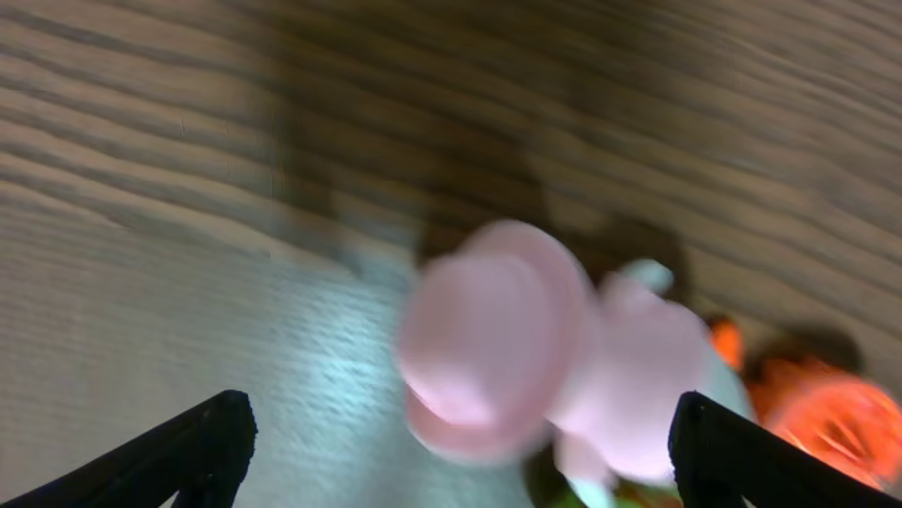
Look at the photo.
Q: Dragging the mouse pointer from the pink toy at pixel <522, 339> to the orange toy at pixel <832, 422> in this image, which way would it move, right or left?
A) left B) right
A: B
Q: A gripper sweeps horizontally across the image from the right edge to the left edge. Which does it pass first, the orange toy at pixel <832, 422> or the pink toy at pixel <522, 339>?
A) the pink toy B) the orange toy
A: B
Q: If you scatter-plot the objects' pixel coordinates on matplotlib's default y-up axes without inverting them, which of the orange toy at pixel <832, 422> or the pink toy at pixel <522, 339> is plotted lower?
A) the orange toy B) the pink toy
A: B
